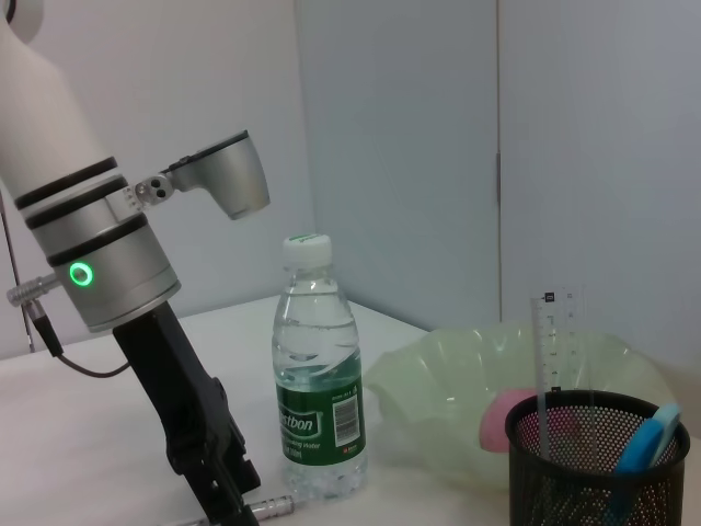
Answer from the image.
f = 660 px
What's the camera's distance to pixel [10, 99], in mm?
329 millimeters
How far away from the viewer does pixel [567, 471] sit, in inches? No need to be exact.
11 inches
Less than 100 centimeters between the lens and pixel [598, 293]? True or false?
true
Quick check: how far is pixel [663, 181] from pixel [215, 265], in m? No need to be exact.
0.59 meters
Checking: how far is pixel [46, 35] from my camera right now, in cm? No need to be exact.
74 centimeters
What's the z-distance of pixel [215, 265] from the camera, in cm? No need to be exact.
90 centimeters
